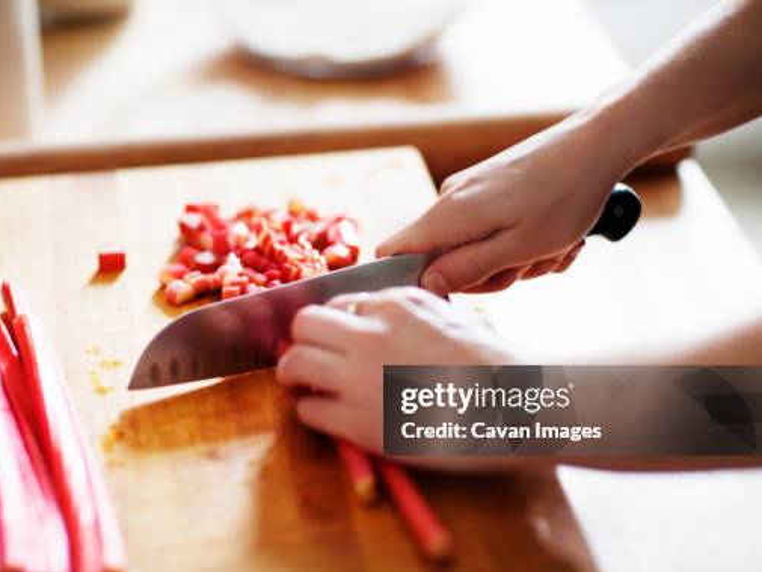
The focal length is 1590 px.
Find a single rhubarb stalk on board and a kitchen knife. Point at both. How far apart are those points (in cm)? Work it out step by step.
Single rhubarb stalk on board: at (59, 415), depth ≈ 84.0 cm
Kitchen knife: at (275, 311), depth ≈ 90.4 cm
Offset in the image plane ≈ 12.5 cm
Depth offset = 90.4 - 84.0 = 6.4 cm
Total distance = √(offset in the image plane² + depth offset²) = √(12.5² + 6.4²) = 14.0 cm
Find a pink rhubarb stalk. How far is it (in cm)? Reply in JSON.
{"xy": [38, 459], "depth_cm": 82.5}
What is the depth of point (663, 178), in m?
1.17
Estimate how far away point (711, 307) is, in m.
1.02
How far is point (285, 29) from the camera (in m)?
1.29
